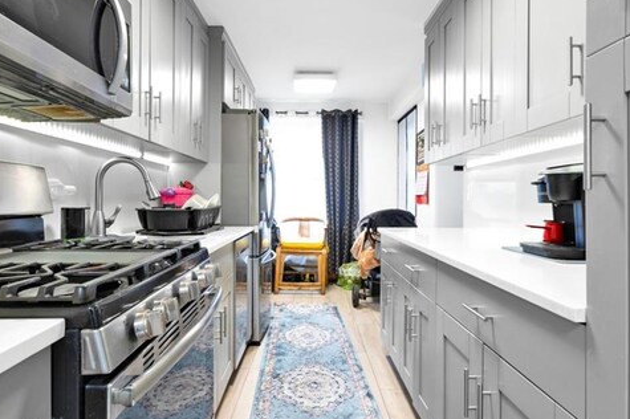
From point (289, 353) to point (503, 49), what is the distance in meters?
2.27

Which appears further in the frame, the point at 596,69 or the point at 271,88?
the point at 271,88

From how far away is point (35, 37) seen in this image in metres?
0.93

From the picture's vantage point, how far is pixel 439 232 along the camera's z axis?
8.42ft

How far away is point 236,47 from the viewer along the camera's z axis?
3535 millimetres

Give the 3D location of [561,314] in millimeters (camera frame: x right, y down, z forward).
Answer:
(496, 212, 800)

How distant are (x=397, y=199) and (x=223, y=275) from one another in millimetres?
3767

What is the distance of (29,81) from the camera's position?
3.33 feet

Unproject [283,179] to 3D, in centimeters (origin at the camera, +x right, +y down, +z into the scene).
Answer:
(-43, -40, 546)

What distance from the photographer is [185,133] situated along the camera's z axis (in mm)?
2544

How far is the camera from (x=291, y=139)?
5.44m

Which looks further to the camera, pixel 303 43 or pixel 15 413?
pixel 303 43

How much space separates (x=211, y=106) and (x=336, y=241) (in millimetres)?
2725

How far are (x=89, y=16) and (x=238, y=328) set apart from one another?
71.6 inches

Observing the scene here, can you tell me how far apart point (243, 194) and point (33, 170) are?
1.72 meters

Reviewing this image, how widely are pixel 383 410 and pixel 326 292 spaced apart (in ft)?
8.91

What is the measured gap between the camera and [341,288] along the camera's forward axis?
4940 millimetres

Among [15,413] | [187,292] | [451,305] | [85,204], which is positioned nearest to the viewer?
[15,413]

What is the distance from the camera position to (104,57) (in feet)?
4.11

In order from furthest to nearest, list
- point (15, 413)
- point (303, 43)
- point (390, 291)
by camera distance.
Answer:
point (303, 43) > point (390, 291) > point (15, 413)

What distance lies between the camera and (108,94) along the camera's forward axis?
1.26 metres

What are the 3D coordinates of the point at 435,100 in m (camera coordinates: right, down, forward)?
(0.81, -0.74, 2.69)

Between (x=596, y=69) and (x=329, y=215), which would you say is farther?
(x=329, y=215)
